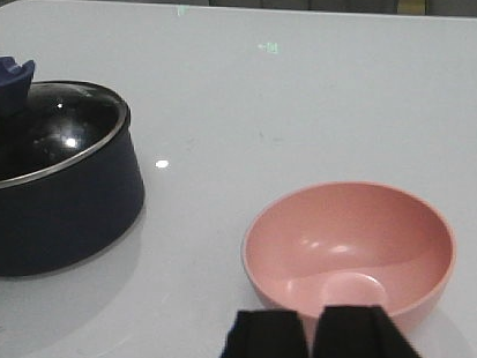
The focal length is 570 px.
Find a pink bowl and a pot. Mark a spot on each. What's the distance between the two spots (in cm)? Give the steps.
Pink bowl: pixel (337, 243), depth ≈ 41.6 cm
Pot: pixel (37, 185), depth ≈ 38.8 cm
Gap across the image ≈ 21.0 cm
Depth gap = 41.6 - 38.8 = 2.8 cm
Total distance = sqrt(gap across the image^2 + depth gap^2) = sqrt(21.0^2 + 2.8^2) = 21.2 cm
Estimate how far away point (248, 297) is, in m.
0.41
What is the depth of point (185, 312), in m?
0.40
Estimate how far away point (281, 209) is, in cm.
39.9
